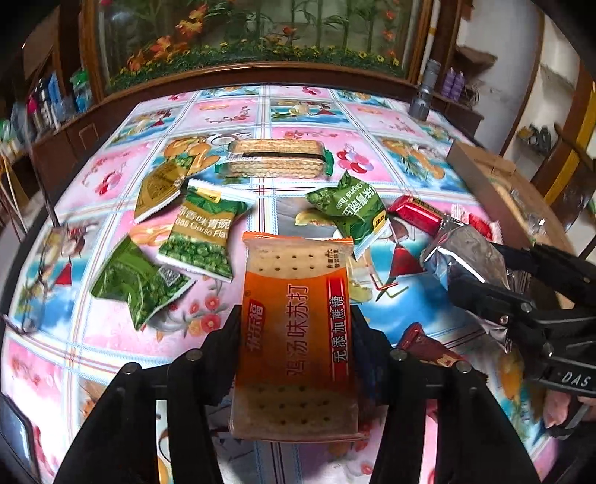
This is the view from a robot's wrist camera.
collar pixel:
collar not visible
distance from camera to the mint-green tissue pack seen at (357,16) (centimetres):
not in frame
direct distance point (226,312)–point (364,268) (centimetres):
9.5
pixel of the orange cracker pack:
(296,324)
pixel of the tablecloth:
(112,335)
farther target (point (184,340), the wafer pack seen at (276,158)):
wafer pack seen at (276,158)
